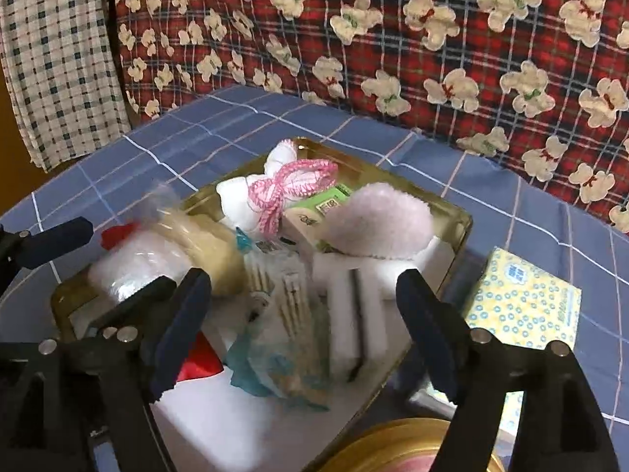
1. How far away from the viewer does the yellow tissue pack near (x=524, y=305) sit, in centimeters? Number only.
14.8
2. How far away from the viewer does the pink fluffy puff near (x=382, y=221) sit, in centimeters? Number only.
18.4
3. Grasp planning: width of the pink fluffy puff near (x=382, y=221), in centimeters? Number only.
7.5
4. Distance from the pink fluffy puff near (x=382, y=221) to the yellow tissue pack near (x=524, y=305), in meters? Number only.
0.116
